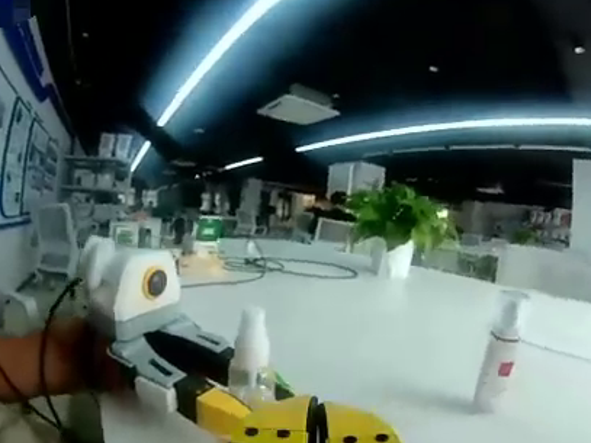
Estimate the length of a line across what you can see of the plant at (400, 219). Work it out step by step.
Actual size ≈ 18.2 cm
Endpoints: (394, 185), (405, 241)
Apparent size = sqrt((405 - 394)^2 + (241 - 185)^2) = 57 px
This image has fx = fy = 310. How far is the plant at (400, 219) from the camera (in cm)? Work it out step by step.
Distance = focal length * actual size / apparent size = 310 * 18.2 / 57 = 99.0 cm
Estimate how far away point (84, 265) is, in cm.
18.9
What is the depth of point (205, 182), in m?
5.218
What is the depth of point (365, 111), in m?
4.034
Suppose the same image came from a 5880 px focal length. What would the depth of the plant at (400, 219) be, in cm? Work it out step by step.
Distance = focal length * actual size / apparent size = 5880 * 18.2 / 57 = 1877.5 cm
